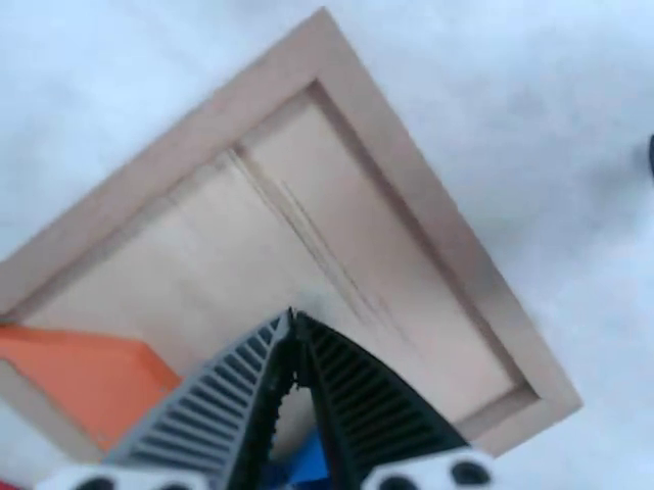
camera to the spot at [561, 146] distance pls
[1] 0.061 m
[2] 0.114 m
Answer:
[2]
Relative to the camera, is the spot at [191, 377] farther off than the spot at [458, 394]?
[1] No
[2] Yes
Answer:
[1]
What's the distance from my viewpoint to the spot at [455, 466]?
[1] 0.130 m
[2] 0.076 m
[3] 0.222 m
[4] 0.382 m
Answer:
[2]
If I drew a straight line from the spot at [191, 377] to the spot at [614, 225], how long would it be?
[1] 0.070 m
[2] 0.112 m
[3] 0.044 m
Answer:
[2]
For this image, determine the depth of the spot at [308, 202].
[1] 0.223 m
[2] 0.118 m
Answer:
[2]
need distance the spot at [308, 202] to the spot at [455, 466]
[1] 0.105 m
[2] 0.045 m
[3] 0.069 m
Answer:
[3]
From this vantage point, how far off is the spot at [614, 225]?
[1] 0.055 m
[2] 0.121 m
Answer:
[2]
